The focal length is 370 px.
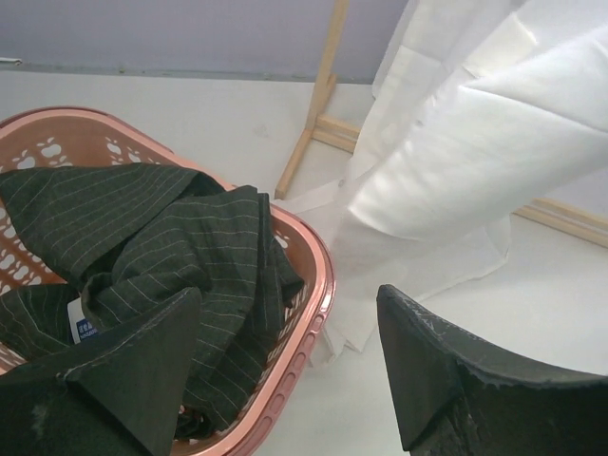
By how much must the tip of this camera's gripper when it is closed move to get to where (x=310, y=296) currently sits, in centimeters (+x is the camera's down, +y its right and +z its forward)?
(2.3, 0.9, 12.1)

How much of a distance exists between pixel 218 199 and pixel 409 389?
0.21 metres

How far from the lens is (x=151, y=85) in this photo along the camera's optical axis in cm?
57.9

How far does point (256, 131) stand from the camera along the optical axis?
570mm

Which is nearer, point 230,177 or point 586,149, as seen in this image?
point 586,149

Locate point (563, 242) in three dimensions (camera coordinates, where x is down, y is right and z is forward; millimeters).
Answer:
(18, 399, 572)

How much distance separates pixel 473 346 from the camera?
0.09 metres

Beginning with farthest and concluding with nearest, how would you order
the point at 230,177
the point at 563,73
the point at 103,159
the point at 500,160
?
the point at 230,177
the point at 103,159
the point at 500,160
the point at 563,73

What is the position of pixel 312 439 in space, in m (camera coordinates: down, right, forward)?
(0.214, 0.003, 0.377)

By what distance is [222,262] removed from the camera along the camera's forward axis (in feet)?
0.85

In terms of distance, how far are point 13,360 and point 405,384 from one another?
0.28 m

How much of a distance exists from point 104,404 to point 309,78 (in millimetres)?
668

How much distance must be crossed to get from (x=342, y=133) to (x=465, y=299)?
29.5 cm

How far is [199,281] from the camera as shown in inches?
9.96

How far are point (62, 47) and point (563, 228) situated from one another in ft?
2.71

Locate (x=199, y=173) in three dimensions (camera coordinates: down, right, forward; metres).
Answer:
(-0.045, -0.086, 0.290)

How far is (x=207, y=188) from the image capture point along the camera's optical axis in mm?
298

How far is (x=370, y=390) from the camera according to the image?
0.41 meters

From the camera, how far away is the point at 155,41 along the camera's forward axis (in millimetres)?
574

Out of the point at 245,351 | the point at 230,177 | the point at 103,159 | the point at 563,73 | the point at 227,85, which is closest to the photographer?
the point at 563,73

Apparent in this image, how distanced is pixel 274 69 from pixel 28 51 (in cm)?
37.9

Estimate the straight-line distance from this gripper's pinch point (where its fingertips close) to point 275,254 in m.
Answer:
0.13

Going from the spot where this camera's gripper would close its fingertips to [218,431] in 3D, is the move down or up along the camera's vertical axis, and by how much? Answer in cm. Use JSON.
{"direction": "down", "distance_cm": 11.9}

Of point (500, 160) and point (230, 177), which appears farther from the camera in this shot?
point (230, 177)

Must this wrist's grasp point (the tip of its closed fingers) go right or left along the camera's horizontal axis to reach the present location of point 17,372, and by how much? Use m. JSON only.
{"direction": "left", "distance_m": 0.046}

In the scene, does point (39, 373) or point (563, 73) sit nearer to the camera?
point (39, 373)

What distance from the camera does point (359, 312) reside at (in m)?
0.44
